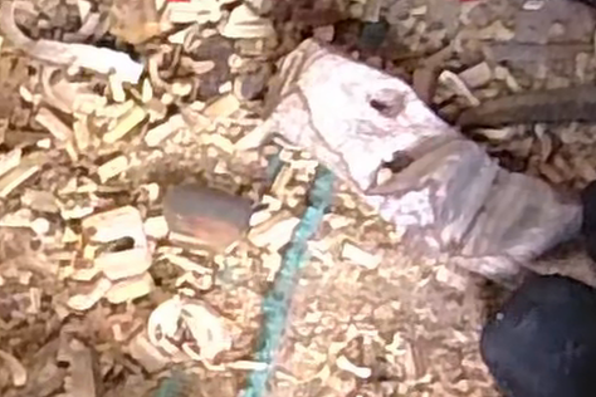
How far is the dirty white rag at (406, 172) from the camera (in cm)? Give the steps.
Endpoints: (277, 72), (542, 256)
Actual size ≈ 22.2 cm
Apparent size = √((542 - 277)² + (256 - 72)²) = 323 px
Focal length ≈ 920 px
Distance from the camera = focal length × actual size / apparent size = 920 × 22.2 / 323 = 63.2 cm
